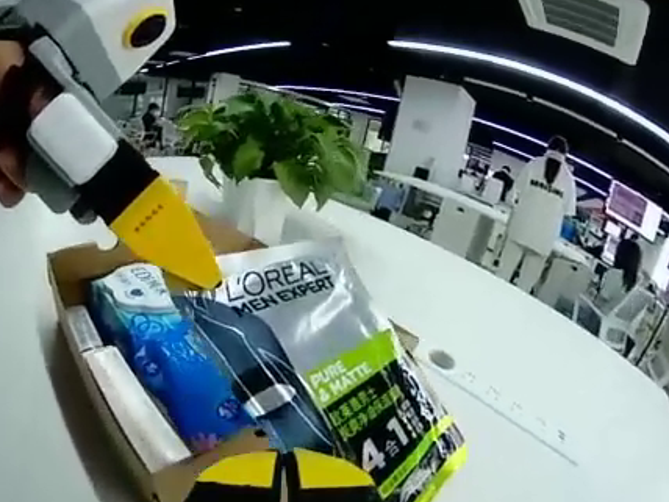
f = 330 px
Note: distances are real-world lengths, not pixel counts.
straight-line distance point (479, 379) to point (146, 177) ... 44 cm
range to point (479, 379) ... 39 cm
point (482, 366) z distance from camera ... 43 cm
point (297, 260) z distance from camera ... 15 cm
point (50, 91) depth (from camera) ... 7 cm
3D distance between point (50, 91) and point (524, 193) ... 282 cm
point (146, 177) camera depth ... 10 cm
point (138, 122) depth (from camera) ... 529 cm
